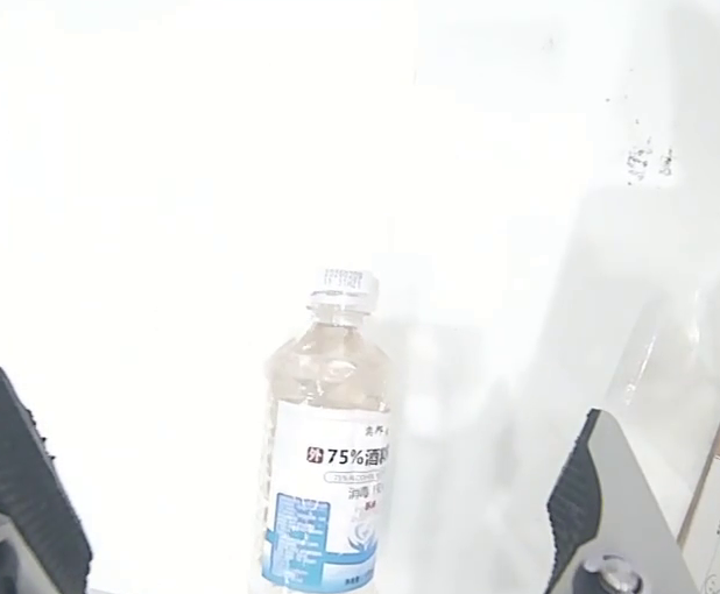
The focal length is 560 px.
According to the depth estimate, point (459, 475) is 0.313 metres from the camera.
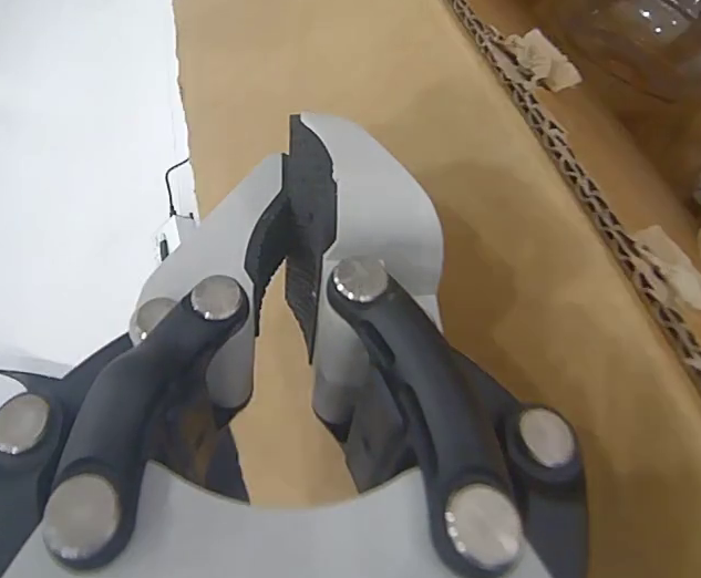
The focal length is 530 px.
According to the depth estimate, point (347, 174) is 0.096 metres from the camera.
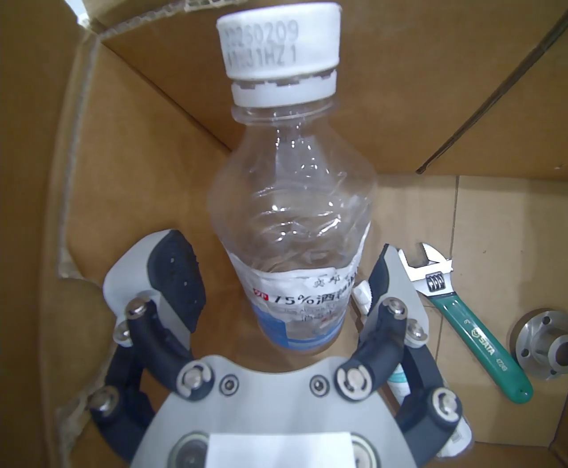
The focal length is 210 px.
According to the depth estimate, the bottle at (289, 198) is 0.071 metres from the camera.
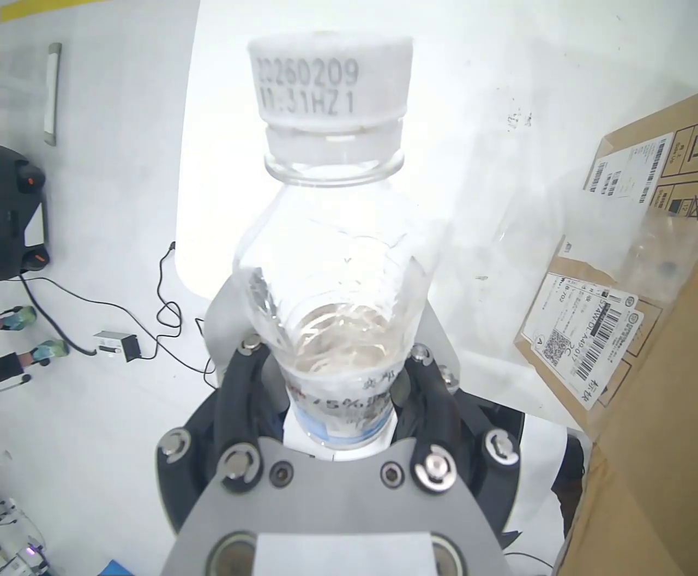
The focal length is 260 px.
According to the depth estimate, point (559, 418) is 0.311 metres from the camera.
